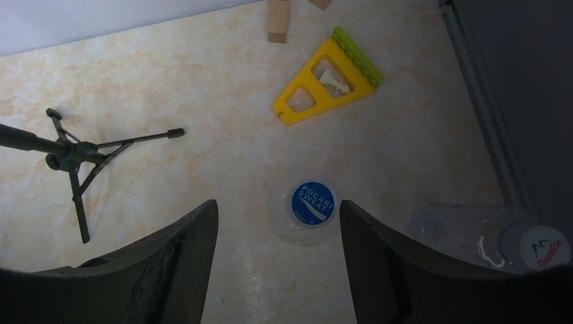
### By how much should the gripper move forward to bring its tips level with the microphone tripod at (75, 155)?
136 millimetres

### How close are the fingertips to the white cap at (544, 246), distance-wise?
177 millimetres

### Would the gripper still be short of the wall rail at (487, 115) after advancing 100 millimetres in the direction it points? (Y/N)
Y

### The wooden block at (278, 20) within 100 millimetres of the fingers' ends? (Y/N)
N

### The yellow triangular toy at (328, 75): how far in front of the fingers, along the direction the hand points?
257 millimetres

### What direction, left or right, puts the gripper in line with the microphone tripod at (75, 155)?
left

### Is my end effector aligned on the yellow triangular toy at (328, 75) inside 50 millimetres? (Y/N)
N

